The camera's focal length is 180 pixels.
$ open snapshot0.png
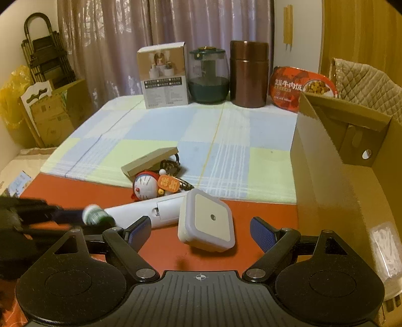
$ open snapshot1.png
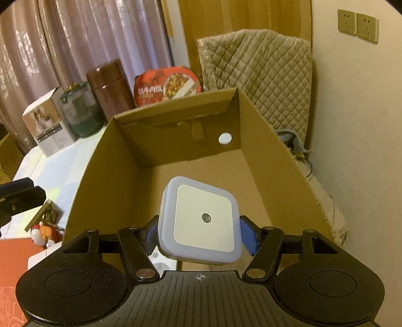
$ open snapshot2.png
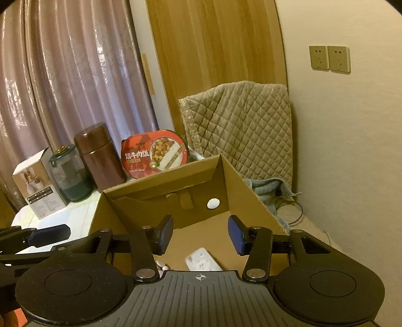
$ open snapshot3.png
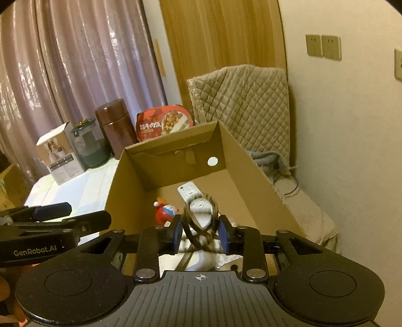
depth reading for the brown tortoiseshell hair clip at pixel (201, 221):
12.6cm
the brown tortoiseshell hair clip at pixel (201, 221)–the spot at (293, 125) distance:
87.4cm
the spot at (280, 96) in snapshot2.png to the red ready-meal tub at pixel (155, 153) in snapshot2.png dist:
48.4cm
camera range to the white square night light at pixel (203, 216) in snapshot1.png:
12.2cm
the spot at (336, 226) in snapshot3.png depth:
68.0cm
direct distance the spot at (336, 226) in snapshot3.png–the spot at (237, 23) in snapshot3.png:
96.7cm
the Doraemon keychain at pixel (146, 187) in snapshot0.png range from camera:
25.0cm
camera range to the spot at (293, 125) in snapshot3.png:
82.2cm
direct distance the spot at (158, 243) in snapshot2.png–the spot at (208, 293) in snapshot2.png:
5.3cm
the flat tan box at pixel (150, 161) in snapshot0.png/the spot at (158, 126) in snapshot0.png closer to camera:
the flat tan box at pixel (150, 161) in snapshot0.png
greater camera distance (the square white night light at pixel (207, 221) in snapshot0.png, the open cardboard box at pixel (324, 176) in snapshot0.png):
the square white night light
